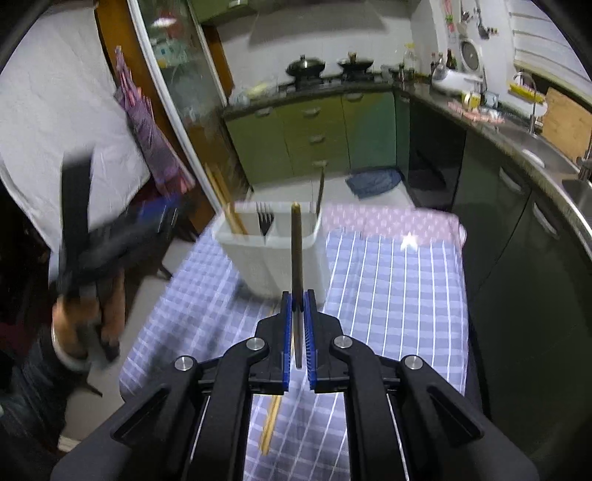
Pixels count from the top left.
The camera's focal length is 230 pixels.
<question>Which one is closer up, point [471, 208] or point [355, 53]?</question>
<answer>point [471, 208]</answer>
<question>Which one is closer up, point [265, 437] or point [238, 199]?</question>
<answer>point [265, 437]</answer>
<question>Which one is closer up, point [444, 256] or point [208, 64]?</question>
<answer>point [444, 256]</answer>
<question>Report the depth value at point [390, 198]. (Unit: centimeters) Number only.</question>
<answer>160.1</answer>
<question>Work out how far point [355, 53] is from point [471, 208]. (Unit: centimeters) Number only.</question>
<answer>132.0</answer>
